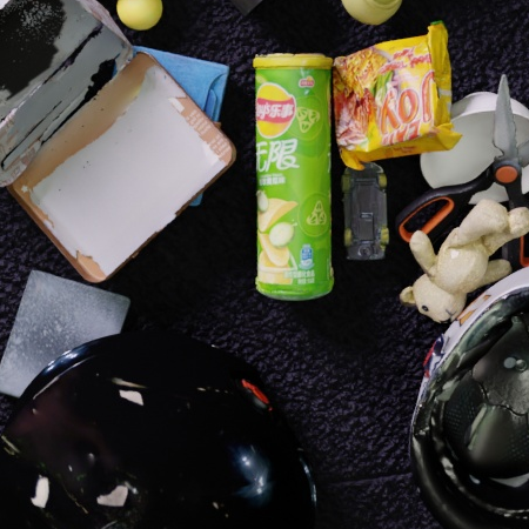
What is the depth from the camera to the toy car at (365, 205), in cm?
99.8
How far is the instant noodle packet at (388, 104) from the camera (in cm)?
94.5
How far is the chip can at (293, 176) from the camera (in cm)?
97.2
